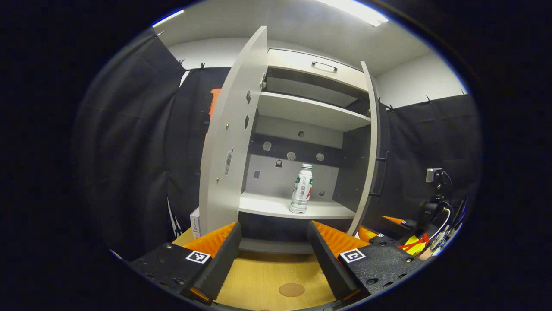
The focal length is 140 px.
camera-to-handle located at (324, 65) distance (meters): 0.476
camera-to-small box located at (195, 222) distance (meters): 0.419
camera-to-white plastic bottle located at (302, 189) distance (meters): 0.473
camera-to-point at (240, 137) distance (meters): 0.324
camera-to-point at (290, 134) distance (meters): 0.754
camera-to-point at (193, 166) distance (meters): 0.854
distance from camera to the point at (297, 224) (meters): 0.658
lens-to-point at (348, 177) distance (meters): 0.625
